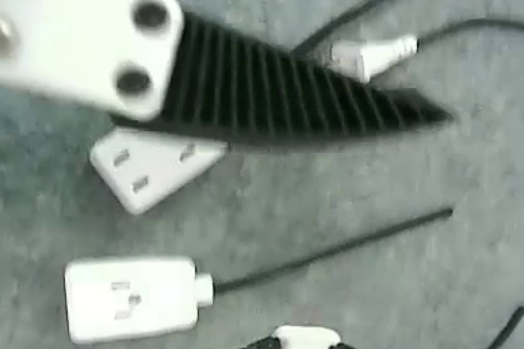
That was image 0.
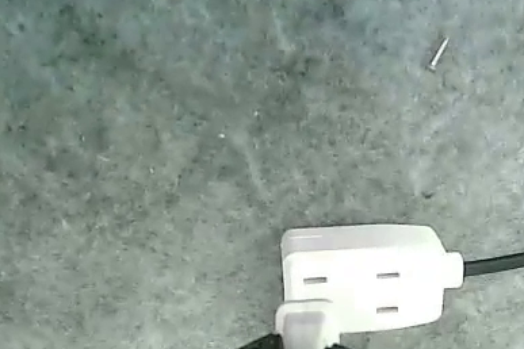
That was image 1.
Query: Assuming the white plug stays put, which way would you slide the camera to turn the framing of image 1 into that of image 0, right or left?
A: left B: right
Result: B
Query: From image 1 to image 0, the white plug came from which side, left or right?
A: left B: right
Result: B
